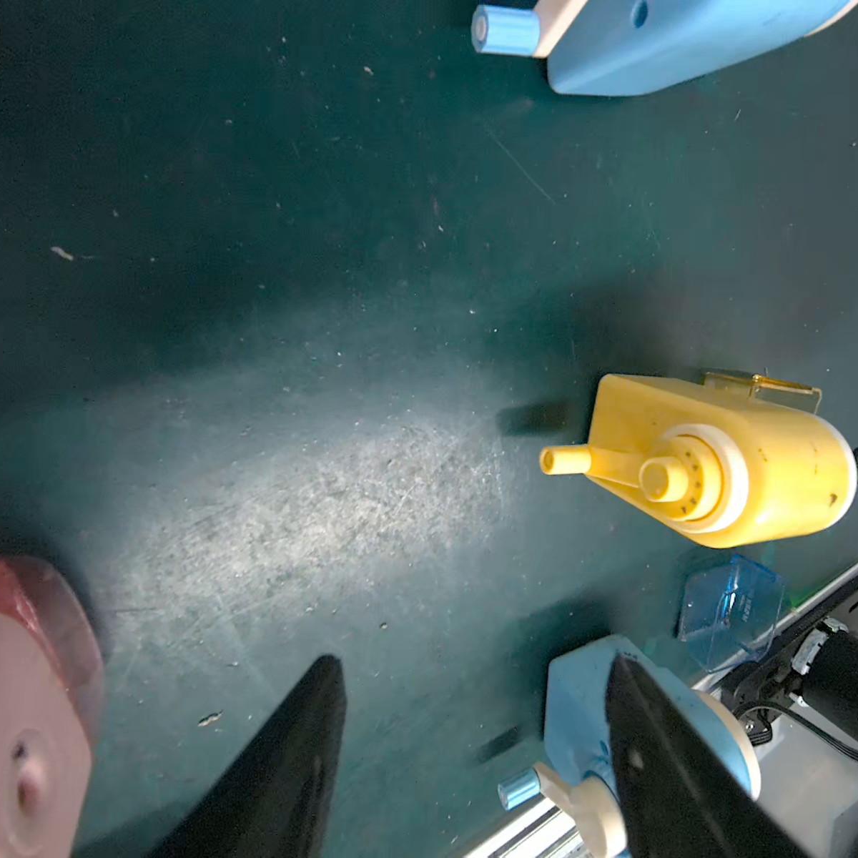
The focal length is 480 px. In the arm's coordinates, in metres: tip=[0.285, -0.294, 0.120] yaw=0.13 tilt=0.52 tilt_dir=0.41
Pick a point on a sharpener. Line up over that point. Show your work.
Sharpener: pixel (763, 477)
Where the gripper would land: (343, 478)
Error right in the image ≈ 0.122 m
Error up in the image ≈ 0.007 m
Image right, in the arm's axes = (cos(yaw), sin(yaw)) = (cos(0.13), sin(0.13)) = (0.992, 0.130)
Image up, in the arm's axes = (-sin(yaw), cos(yaw)) = (-0.130, 0.992)
Move = error right × image right + error up × image up = 0.122 × (0.992, 0.130) + 0.007 × (-0.130, 0.992) = (0.120, 0.023) m
New position = tip + move = (0.285, -0.294) + (0.120, 0.023) = (0.405, -0.271) m
Distance to move = √(0.120² + 0.023²) = 0.122 m
Lined up already (within 0.02 m)? 0.122 ≥ 0.02, so no
